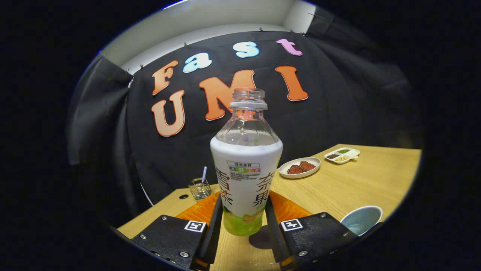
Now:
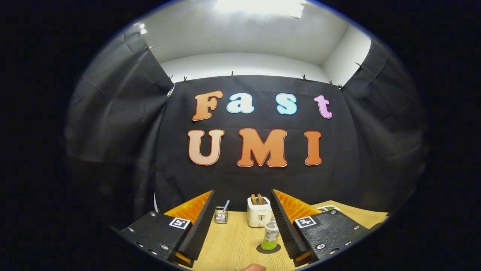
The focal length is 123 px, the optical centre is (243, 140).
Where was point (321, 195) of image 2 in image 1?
[325, 137]
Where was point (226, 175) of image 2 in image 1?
[198, 137]
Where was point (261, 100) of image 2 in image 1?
[218, 53]
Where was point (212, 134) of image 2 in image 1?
[173, 98]
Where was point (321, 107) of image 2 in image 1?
[286, 47]
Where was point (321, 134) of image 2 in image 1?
[296, 68]
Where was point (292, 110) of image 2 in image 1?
[254, 52]
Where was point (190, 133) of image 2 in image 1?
[153, 108]
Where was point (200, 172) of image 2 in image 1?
[172, 144]
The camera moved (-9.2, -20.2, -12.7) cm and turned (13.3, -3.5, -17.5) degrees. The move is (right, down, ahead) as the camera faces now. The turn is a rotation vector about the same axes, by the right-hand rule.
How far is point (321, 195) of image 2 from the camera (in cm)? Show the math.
In image 1: (325, 137)
Lens distortion: too large to triangulate
Depth ≈ 70.5 cm
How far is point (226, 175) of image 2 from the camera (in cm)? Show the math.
In image 1: (198, 137)
Lens distortion: too large to triangulate
Depth ≈ 75.3 cm
